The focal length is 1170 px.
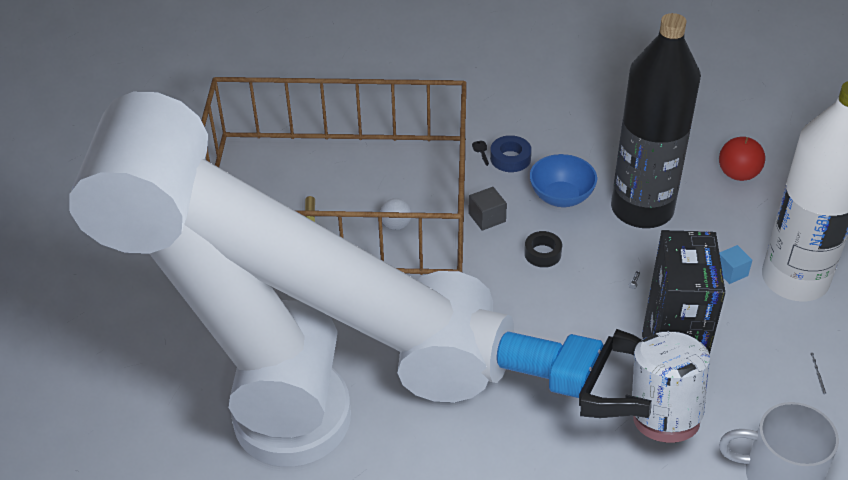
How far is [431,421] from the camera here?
137.9cm

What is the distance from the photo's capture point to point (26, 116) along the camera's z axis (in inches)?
70.20

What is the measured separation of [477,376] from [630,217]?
0.386 meters

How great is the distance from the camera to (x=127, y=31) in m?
1.933

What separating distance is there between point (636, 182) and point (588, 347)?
0.315m

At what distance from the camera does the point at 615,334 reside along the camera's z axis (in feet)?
4.419

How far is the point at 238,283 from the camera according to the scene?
118.1cm

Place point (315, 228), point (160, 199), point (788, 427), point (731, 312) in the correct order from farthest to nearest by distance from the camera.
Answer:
point (731, 312)
point (788, 427)
point (315, 228)
point (160, 199)

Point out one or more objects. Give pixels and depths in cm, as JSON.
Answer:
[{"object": "cube", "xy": [487, 208], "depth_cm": 157.5}, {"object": "bottle", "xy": [656, 128], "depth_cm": 147.1}]

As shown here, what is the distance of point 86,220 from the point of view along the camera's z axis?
108.3cm

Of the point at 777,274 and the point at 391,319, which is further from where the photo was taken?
the point at 777,274

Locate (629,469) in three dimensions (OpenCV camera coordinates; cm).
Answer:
(23.4, 26.1, 132.9)

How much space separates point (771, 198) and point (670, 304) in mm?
430

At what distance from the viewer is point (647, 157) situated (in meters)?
1.508

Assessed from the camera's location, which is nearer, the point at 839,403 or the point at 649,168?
the point at 839,403

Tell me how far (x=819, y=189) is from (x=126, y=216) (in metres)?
0.794

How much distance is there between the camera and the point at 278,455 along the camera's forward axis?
1.319 metres

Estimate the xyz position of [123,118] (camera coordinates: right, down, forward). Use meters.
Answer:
(-0.280, -0.113, 1.088)
